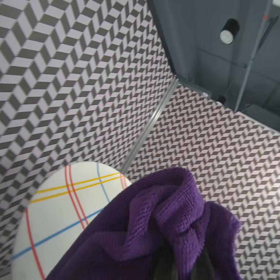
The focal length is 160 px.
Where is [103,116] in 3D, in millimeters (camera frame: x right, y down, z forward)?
(-131, -83, 623)

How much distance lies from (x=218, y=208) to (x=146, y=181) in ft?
0.147

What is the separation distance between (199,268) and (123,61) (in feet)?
1.937

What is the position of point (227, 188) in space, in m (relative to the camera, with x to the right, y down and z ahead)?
(0.417, 0.216, 0.681)

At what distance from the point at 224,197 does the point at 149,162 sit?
0.408 metres

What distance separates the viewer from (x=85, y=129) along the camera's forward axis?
1.955 feet

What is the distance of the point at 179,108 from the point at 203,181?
0.375 meters

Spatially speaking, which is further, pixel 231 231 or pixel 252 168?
pixel 252 168

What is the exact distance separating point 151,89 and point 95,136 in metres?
0.333

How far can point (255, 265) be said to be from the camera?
599 mm

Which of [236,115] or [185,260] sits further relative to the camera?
[236,115]

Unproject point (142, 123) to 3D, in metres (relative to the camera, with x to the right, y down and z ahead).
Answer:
(0.024, -0.082, 0.847)

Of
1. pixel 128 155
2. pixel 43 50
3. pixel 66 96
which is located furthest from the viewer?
pixel 128 155

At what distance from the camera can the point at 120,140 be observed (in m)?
0.781

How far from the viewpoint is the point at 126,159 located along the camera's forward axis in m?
0.876

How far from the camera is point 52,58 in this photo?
409 mm

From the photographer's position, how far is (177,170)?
0.092 m

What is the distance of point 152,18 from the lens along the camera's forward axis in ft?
1.832

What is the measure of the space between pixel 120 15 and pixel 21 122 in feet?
1.235

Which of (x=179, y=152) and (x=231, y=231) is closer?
(x=231, y=231)

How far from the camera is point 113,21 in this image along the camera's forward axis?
18.38 inches

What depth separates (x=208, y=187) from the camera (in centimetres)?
71.7

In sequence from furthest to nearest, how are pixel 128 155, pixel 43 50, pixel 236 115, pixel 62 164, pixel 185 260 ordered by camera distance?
pixel 128 155 → pixel 236 115 → pixel 62 164 → pixel 43 50 → pixel 185 260
